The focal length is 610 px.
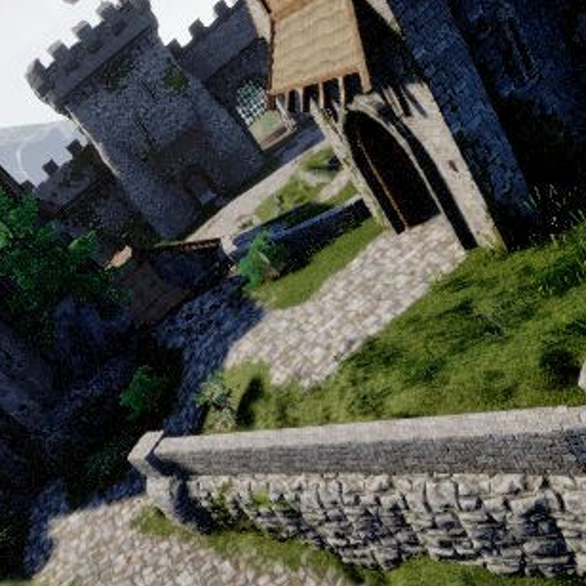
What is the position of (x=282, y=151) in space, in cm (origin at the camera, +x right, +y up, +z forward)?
(-80, 1268, 6108)

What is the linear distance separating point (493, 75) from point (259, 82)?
188ft

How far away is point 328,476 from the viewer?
12689 mm

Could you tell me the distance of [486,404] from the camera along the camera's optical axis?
33.8 ft

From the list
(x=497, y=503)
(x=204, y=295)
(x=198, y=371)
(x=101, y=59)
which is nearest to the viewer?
(x=497, y=503)

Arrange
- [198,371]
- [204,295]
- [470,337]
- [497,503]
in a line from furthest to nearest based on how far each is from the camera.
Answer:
[204,295] > [198,371] > [470,337] > [497,503]

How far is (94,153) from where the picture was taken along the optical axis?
196 ft

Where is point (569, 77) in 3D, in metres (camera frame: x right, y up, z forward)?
(5.61, 4.19, 13.12)

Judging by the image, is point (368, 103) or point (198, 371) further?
point (198, 371)

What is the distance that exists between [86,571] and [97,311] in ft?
32.0

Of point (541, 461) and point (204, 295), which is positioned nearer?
point (541, 461)

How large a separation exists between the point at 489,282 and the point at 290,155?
45.8 metres

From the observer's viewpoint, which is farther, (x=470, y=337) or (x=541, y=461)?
(x=470, y=337)

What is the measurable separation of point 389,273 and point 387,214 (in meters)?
2.07

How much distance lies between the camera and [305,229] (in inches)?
842

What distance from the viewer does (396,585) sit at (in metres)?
12.8

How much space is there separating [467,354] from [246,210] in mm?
39391

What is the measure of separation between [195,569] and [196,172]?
49.2 meters

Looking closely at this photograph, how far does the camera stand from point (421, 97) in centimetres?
1241

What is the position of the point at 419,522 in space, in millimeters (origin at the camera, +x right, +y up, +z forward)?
(2494, -4489, 11208)

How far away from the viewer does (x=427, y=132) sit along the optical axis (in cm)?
1305

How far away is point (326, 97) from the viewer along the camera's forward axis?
45.8 ft

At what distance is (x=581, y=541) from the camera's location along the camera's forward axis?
9.41 meters
